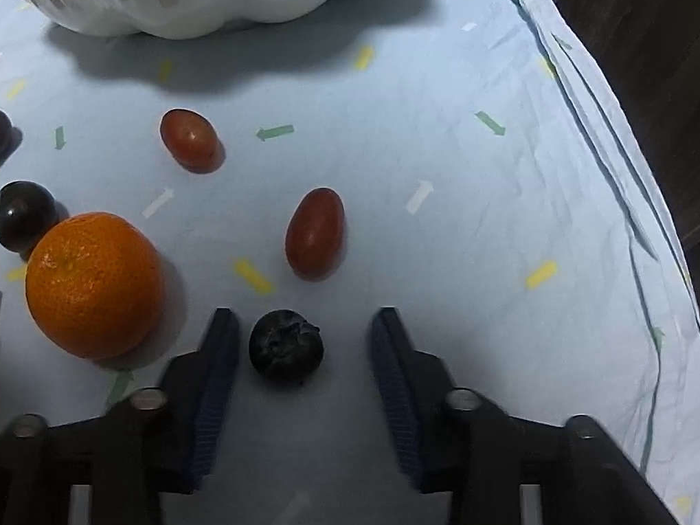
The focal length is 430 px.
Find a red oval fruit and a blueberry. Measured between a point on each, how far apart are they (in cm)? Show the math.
Red oval fruit: at (315, 232), depth: about 13.1 cm
Blueberry: at (284, 344), depth: about 11.3 cm
Gap in the image plane: about 3.1 cm
Depth gap = 13.1 - 11.3 = 1.8 cm
Straight-line distance = sqrt(gap in the image plane^2 + depth gap^2) = sqrt(3.1^2 + 1.8^2) = 3.6 cm
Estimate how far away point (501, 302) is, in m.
0.126
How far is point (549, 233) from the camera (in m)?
0.137
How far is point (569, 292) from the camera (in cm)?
12.5
